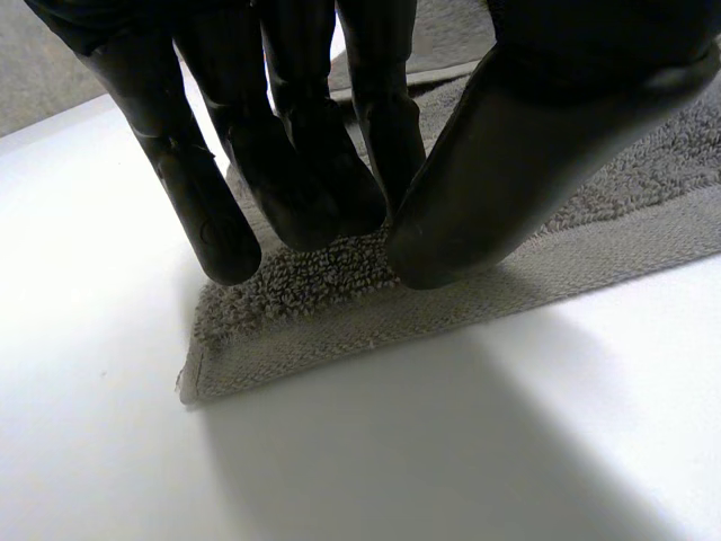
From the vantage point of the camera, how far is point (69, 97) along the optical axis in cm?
59.2

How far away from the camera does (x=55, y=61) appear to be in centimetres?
56.8

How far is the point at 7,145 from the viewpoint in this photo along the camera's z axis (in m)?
0.529

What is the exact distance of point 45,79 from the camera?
57.2 centimetres

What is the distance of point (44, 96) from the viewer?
0.581 meters

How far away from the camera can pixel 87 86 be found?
59.5 centimetres

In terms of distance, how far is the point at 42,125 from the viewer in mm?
563

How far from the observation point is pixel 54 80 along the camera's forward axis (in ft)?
1.893

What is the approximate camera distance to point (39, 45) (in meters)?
0.554
